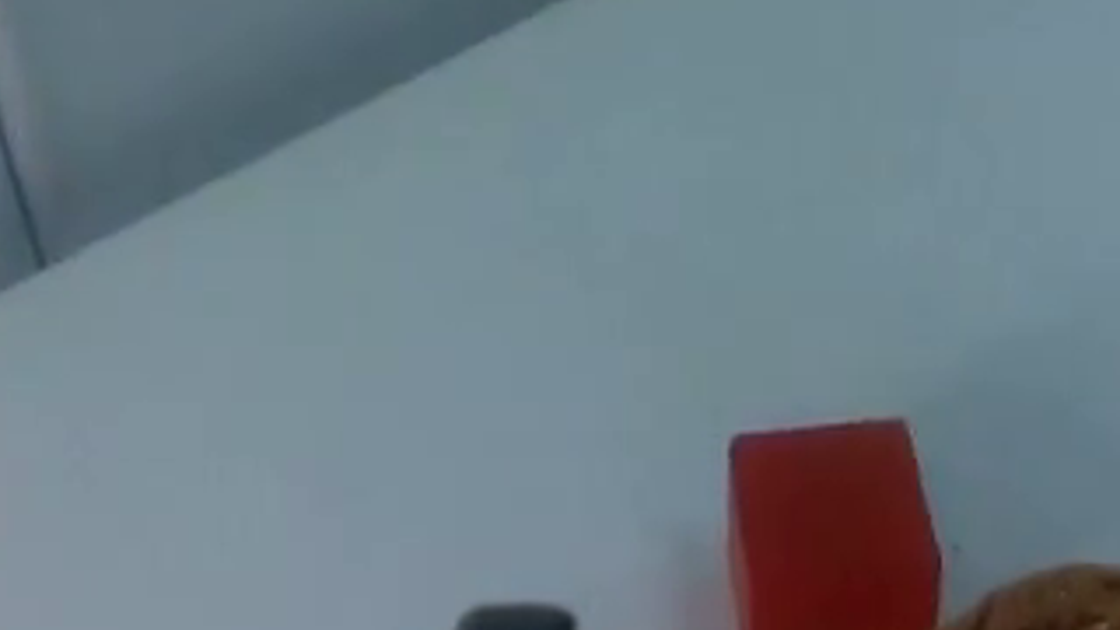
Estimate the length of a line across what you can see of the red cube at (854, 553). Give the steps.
Physical span ≈ 5.0 cm
Edges: (734, 567), (936, 545)
Apparent span = √((936 − 734)² + (567 − 545)²) = 203 px
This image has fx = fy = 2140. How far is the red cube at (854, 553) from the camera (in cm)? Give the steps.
Depth = focal length × physical span ÷ apparent span = 2140 × 5.0 ÷ 203 = 52.7 cm
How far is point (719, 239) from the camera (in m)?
0.703
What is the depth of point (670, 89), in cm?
76.7
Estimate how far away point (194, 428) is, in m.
0.647
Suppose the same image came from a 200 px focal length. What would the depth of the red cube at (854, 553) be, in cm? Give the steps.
Depth = focal length × physical span ÷ apparent span = 200 × 5.0 ÷ 203 = 4.9 cm
